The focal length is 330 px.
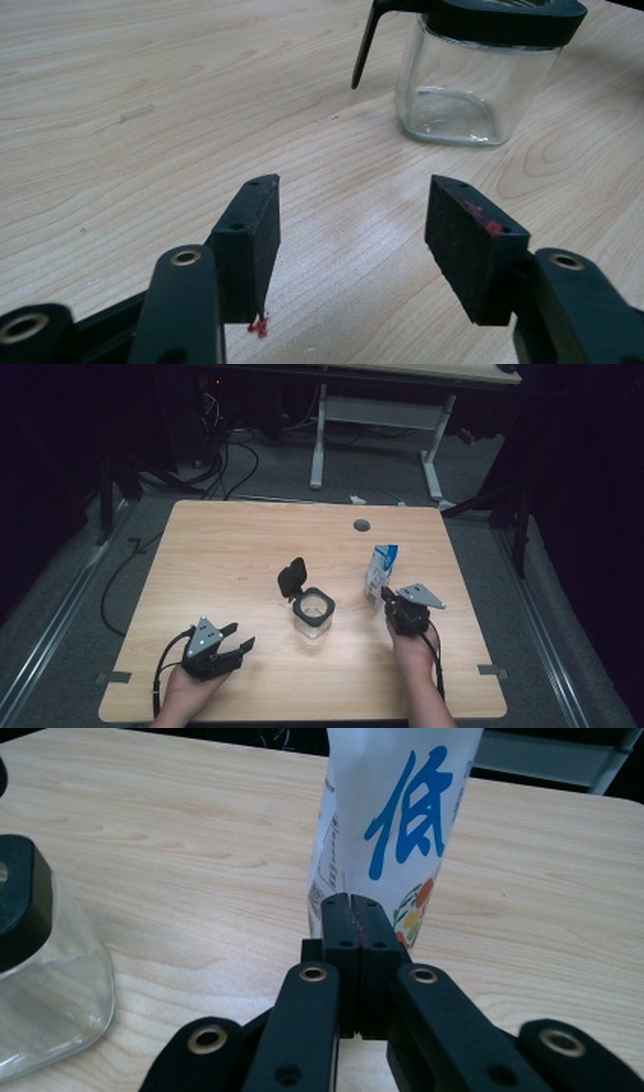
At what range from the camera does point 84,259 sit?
0.143 metres

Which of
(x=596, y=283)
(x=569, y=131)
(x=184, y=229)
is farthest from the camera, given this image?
(x=569, y=131)

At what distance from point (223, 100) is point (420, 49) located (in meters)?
0.133

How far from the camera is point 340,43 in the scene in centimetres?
30.3

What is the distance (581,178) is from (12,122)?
1.143 ft

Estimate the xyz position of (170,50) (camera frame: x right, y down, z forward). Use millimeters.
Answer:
(-128, -111, 276)

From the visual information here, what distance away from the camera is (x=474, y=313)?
7.5cm

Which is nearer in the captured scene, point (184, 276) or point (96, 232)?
point (184, 276)

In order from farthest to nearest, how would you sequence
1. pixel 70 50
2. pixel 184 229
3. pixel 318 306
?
pixel 70 50, pixel 184 229, pixel 318 306

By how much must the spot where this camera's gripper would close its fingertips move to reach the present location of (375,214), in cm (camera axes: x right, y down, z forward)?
(1.8, 0.9, 5.5)

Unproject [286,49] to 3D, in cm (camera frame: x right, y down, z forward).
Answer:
(-3.2, -11.7, 28.9)

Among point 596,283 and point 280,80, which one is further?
point 280,80

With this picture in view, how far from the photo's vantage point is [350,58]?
284 mm

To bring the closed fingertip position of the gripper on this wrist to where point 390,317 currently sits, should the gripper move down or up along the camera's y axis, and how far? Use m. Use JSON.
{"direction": "down", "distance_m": 0.048}

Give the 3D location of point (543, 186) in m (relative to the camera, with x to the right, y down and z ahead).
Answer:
(0.127, 0.003, 0.188)

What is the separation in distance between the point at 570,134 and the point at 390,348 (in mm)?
201

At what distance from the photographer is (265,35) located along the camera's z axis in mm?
306

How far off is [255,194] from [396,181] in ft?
0.374

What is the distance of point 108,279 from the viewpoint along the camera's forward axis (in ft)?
0.451

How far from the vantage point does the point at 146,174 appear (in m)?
0.179

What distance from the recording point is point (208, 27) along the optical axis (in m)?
0.311

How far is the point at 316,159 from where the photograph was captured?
0.195 meters

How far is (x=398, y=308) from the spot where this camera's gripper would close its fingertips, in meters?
0.055

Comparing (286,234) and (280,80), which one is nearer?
(286,234)

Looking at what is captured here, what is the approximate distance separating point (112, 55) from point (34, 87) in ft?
0.200

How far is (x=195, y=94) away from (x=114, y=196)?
0.320 feet

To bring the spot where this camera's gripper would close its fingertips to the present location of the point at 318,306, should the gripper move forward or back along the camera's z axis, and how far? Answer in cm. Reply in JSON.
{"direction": "forward", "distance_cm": 2.1}
